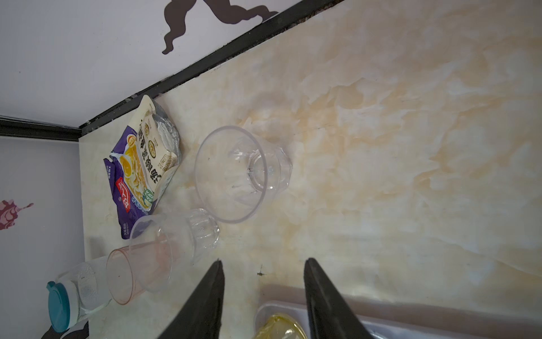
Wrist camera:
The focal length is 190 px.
The distance from the camera to point column 400, row 84 is 19 cm.
Point column 336, row 166 and point column 466, row 141 are 11 cm apart.
The estimated depth of point column 466, row 141 from the camera is 16 cm.
The distance separating point column 400, row 84 and point column 420, row 171 is roughly 8 cm.
In terms of distance to the camera, between point column 84, row 289 and point column 96, row 15 the larger belongs to point column 84, row 289.
Seen from the camera, point column 427, row 49 lies at a depth of 18 cm.
